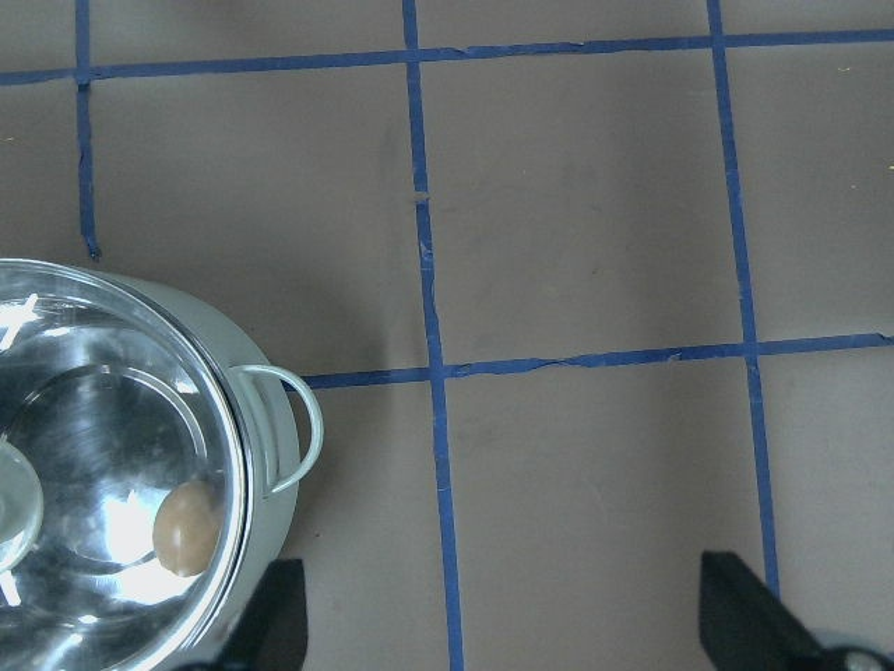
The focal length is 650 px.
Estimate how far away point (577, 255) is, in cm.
48.3
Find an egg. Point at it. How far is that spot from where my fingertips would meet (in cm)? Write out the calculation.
Where the fingertips would meet: pixel (497, 569), depth ≈ 16.0 cm
Egg: pixel (187, 520), depth ≈ 38.7 cm
Forward = object depth - fingertip depth = 38.7 - 16.0 = 22.7 cm
Right of the fingertips ≈ -16.8 cm
Down from the fingertips ≈ 5.3 cm
Total distance = √(forward² + right² + down²) = √(22.7² + (-16.8)² + 5.3²) = 28.7 cm
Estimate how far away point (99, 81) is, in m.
0.47
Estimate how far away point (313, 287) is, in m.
0.47
